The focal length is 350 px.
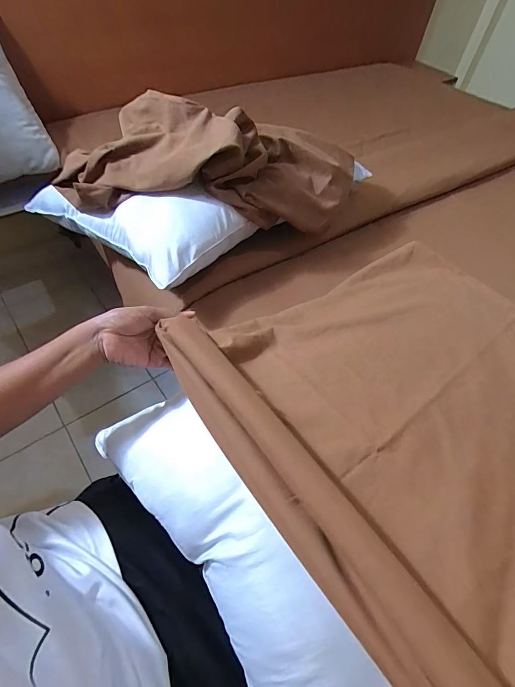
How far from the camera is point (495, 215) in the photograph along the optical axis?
105.5 cm

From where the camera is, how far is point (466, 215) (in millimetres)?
1033

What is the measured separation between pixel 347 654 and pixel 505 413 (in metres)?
0.285

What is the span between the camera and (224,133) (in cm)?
60.1

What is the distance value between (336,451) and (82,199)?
0.606 metres

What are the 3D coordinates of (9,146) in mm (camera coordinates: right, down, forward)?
(-671, -532, 946)

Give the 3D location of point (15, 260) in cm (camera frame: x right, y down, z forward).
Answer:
(-105.6, -36.1, 152.5)

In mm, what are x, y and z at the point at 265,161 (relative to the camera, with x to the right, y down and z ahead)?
(16, -342, 659)

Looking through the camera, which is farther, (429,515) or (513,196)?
(513,196)

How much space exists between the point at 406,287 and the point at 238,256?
1.180 feet

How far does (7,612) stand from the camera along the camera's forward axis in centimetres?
21.4

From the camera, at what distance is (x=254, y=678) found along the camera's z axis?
332 millimetres

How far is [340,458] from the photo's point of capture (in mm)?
346

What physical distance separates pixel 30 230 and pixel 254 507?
1.549m

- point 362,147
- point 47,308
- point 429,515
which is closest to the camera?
point 429,515

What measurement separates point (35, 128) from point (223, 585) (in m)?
1.161

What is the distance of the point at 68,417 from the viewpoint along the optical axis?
1.089 m

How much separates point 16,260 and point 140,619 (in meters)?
1.609

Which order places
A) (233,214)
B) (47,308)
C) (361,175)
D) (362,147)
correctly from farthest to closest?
(47,308)
(362,147)
(361,175)
(233,214)

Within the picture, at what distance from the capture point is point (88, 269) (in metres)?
1.490

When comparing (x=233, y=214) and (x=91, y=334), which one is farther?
(x=233, y=214)

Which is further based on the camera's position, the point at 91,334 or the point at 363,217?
the point at 363,217

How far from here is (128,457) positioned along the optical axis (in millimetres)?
433
